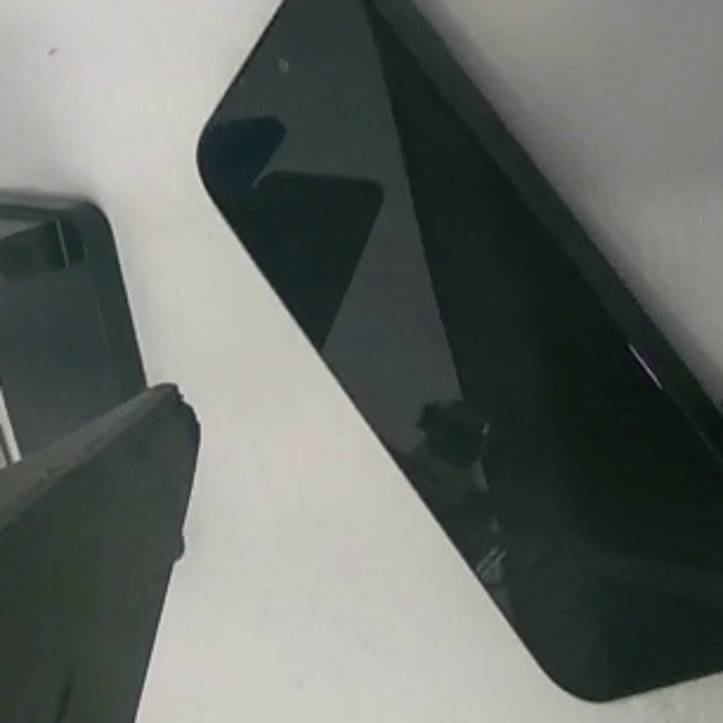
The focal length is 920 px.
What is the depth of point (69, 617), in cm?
10.2
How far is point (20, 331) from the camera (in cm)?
28.0
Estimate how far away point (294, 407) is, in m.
0.225
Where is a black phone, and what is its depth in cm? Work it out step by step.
Position in the image: (469, 391)
Edge pixels: (267, 27), (721, 670)
Apparent size = √((721 − 267)² + (670 − 27)²) = 787 px
Physical size ≈ 14.8 cm
Depth = focal length × physical size ÷ apparent size = 920 × 14.8 ÷ 787 = 17.3 cm
